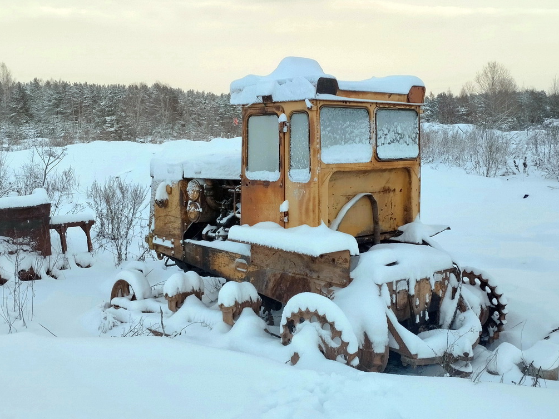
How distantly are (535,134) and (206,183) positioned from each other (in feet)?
57.8

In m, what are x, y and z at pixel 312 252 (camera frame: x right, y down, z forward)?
(0.25, 0.31, 3.72)

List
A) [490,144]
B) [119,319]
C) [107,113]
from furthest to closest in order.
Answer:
[107,113], [490,144], [119,319]

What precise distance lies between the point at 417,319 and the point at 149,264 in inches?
165

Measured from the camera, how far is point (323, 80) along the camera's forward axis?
3982 mm

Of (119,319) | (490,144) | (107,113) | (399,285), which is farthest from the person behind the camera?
(107,113)

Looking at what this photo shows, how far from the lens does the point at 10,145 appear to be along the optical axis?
84.7 ft

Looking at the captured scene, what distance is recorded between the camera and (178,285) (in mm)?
4899

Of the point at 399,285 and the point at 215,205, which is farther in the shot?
the point at 215,205

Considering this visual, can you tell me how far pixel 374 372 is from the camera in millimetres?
3481

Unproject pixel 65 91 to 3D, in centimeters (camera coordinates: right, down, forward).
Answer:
(-1861, -1030, 4399)

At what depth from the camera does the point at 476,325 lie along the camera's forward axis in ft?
13.7

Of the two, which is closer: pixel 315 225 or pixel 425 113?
pixel 315 225

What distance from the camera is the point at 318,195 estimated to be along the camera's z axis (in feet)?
13.4

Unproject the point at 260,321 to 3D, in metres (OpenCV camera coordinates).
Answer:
(-0.17, 0.96, 4.33)

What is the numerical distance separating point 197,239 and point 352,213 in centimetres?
208

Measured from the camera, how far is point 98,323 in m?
5.01

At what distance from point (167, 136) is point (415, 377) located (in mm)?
34367

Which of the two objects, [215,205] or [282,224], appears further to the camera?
[215,205]

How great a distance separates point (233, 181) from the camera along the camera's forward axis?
5.63 m

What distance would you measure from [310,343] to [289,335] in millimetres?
322

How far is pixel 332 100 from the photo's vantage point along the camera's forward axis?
13.4 feet

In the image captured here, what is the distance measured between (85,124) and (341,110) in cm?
3720
